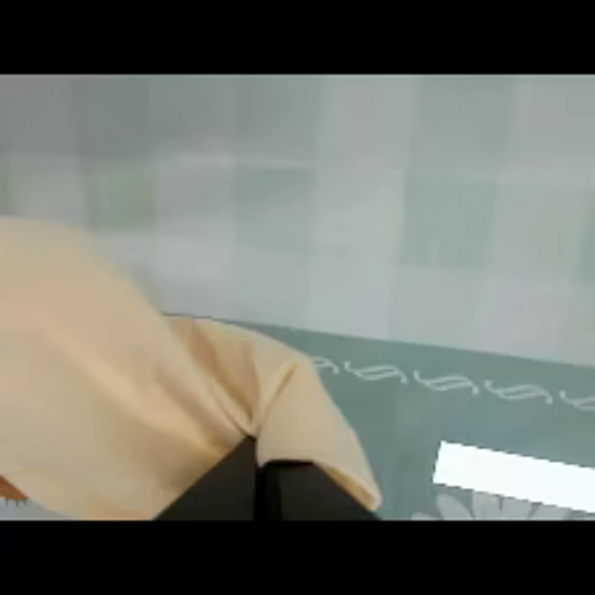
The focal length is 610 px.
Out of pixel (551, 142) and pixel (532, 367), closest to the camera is pixel (551, 142).
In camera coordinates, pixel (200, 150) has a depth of 30.4 centimeters.
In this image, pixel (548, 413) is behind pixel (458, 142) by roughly 4.9 centimeters.
